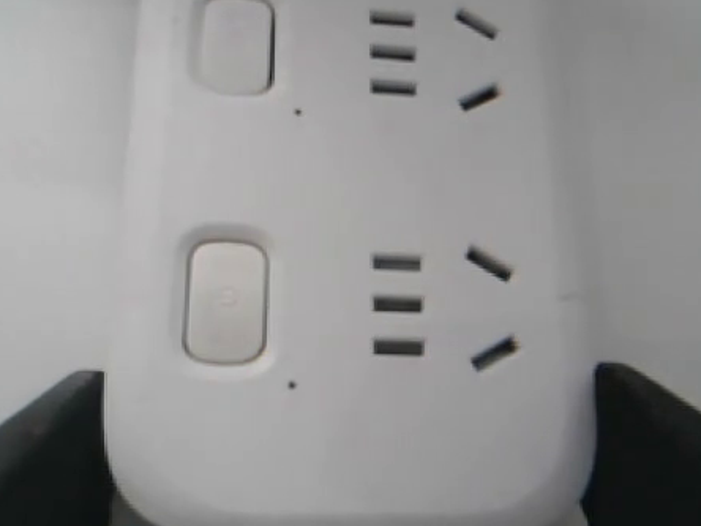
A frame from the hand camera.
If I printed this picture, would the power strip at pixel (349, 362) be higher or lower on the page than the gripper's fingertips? Higher.
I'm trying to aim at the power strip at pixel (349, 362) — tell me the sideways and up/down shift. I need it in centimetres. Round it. Left 0 cm and up 2 cm.
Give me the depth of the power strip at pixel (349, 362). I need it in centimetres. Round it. 11 cm.
